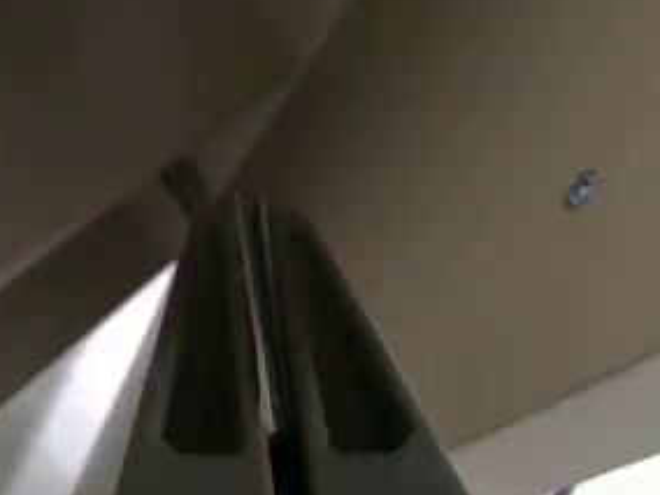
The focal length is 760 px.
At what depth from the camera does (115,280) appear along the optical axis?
67.6 centimetres

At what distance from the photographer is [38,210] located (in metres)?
0.37

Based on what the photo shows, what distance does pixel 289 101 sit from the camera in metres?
0.55

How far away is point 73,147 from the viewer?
15.88 inches

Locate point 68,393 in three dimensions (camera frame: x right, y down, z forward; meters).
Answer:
(-0.263, 0.148, 0.724)

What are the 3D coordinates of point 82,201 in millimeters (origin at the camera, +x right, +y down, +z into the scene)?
(-132, -25, 387)

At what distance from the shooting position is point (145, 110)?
445 millimetres

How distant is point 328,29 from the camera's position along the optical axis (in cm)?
52.7

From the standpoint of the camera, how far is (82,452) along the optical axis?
70.9 cm

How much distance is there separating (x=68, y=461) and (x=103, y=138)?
0.41 metres

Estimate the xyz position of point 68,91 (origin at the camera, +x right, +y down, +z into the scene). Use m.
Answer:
(-0.153, -0.091, 0.423)

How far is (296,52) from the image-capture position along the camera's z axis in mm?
544

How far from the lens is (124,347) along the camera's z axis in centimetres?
79.1
